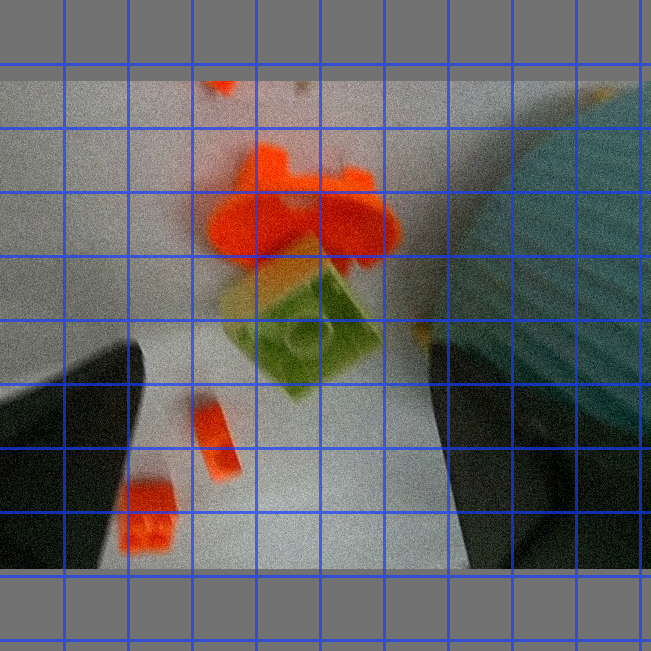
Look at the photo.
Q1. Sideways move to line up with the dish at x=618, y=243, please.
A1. 73 mm right

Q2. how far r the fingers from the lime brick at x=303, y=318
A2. ~13 mm

